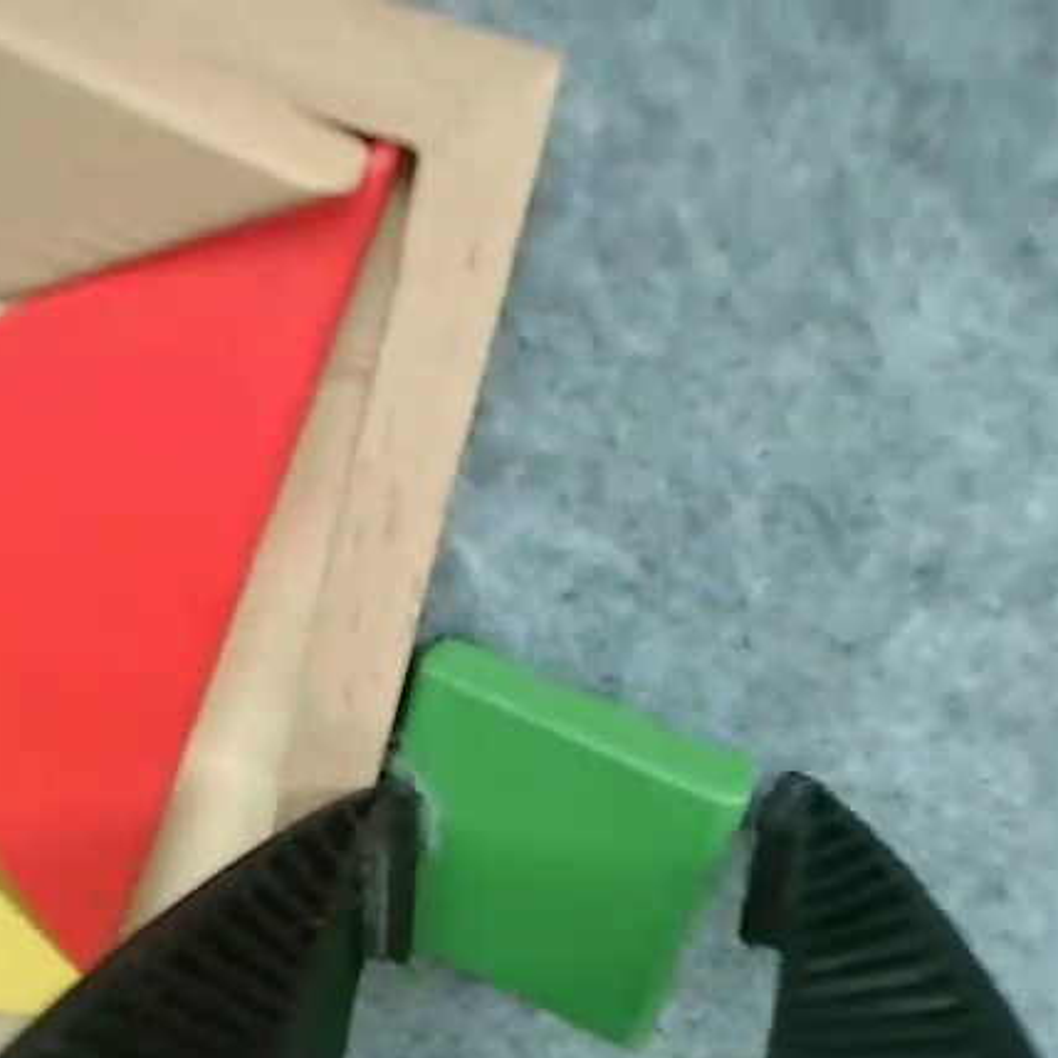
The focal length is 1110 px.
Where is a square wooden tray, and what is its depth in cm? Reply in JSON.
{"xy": [461, 325], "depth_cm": 9.3}
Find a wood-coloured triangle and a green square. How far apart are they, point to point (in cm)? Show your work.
Wood-coloured triangle: pixel (38, 127), depth ≈ 8.7 cm
Green square: pixel (567, 866), depth ≈ 11.5 cm
Gap across the image ≈ 7.8 cm
Depth gap = 11.5 - 8.7 = 2.8 cm
Total distance = √(gap across the image² + depth gap²) = √(7.8² + 2.8²) = 8.3 cm
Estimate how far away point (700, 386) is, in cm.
10.5
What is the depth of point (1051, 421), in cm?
10.5
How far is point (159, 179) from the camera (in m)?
0.088
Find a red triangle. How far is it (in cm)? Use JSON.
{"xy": [63, 569], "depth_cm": 10.3}
